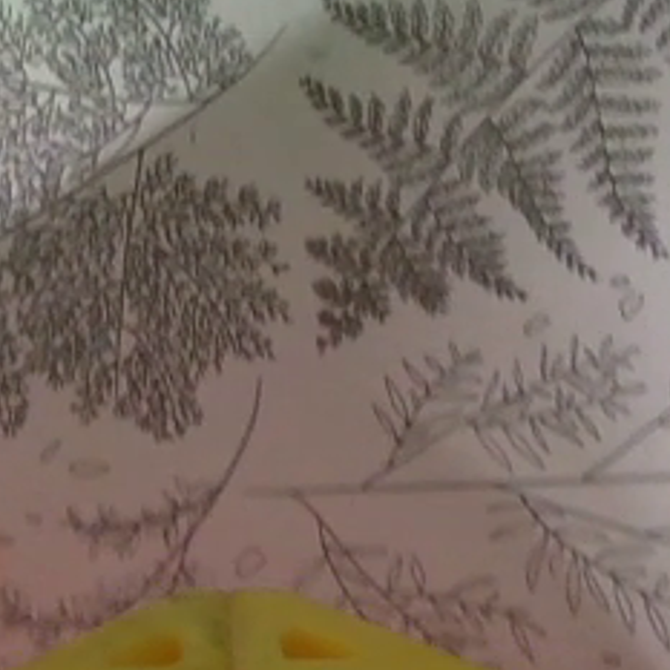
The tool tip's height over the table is 122 millimetres.
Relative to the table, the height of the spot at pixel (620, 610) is 0 millimetres.
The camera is 214 millimetres above the table.
